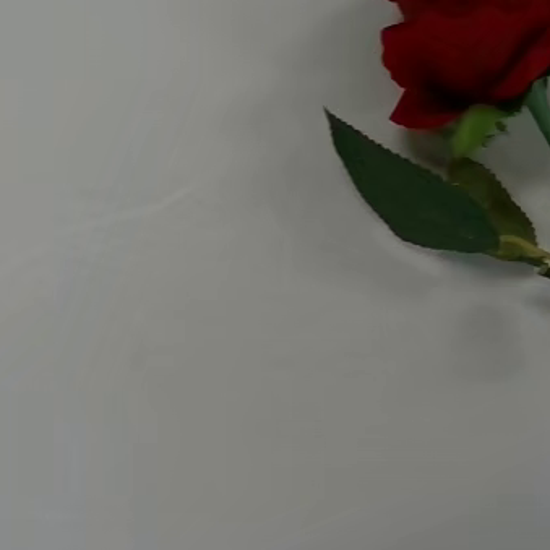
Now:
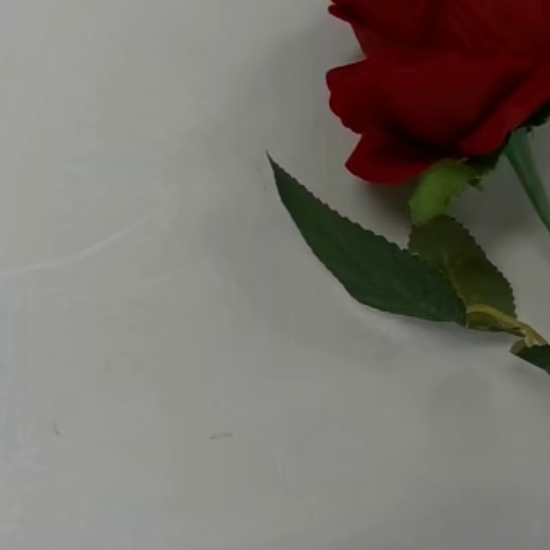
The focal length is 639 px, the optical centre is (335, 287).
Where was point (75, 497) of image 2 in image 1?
[159, 417]
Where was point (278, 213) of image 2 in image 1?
[329, 165]
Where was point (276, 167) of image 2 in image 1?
[333, 118]
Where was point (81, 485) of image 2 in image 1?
[164, 407]
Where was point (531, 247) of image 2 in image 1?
[549, 190]
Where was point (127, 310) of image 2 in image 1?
[201, 252]
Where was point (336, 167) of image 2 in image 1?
[382, 119]
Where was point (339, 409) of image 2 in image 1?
[387, 335]
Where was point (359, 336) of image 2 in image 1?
[402, 270]
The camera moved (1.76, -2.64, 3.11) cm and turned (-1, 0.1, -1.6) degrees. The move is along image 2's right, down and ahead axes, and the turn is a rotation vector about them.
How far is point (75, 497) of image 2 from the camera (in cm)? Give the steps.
Same point in image 1: (159, 417)
Lens distortion: small
Without the rotation = (159, 417) rotated by (1, -0.1, 1.6) degrees = (155, 401)
Disparity in y = 401 - 497 = -96 px
Pixels from centre = 401 - 287 = 114 px
Depth = (focal length · move down - pixels from centre · move ahead) / disparity = (639 · (-2.64) - 114 · 3.11) / (-96) = (-1686.96 - 354.54) / (-96) = -2041.5 / (-96) = 21.3 cm
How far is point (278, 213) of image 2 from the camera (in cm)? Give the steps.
Same point in image 1: (329, 165)
Lens distortion: small
Without the rotation = (329, 165) rotated by (1, -0.1, 1.6) degrees = (331, 153)
Disparity in y = 153 - 213 = -60 px
Pixels from centre = 153 - 287 = -134 px
Depth = (focal length · move down - pixels from centre · move ahead) / disparity = (639 · (-2.64) - (-134) · 3.11) / (-60) = (-1686.96 - (-416.74)) / (-60) = -1270.22 / (-60) = 21.2 cm
